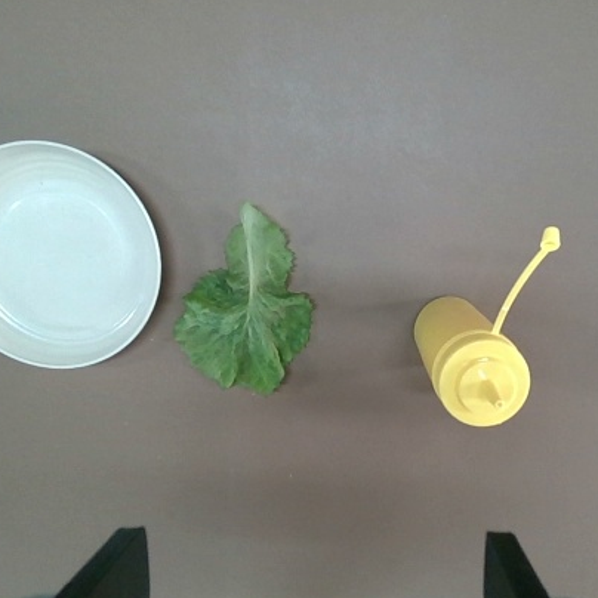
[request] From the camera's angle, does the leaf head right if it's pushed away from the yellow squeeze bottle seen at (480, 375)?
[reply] no
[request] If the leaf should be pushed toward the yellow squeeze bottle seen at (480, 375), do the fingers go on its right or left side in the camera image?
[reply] left
